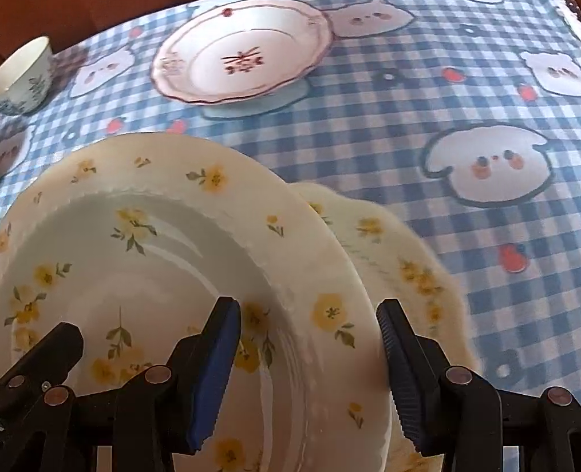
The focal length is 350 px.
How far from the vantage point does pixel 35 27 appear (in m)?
0.37

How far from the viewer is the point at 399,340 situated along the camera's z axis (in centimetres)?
9.0

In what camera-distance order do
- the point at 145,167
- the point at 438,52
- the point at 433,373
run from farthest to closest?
1. the point at 438,52
2. the point at 145,167
3. the point at 433,373

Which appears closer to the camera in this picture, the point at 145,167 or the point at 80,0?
the point at 145,167

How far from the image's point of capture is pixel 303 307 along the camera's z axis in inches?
4.13

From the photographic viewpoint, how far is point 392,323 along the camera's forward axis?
9.7 centimetres

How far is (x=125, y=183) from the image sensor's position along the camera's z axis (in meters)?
0.13

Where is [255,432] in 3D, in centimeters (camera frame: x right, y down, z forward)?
(-1.4, 7.2, 11.4)

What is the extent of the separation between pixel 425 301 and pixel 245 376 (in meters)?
0.11

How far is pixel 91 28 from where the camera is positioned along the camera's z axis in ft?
1.34

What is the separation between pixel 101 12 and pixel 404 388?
570 mm

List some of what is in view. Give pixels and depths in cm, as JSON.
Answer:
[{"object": "footed dish", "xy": [241, 55], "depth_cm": 32.0}, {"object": "counter", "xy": [567, 147], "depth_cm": 23.1}]

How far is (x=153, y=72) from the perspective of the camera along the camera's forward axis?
0.29 meters

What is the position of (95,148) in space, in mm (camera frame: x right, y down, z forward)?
(-85, -37, 134)

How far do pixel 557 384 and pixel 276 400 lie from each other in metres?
0.19

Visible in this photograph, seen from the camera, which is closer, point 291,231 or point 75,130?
point 291,231

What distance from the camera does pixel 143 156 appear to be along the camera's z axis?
5.07 inches

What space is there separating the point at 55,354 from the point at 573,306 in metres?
0.30
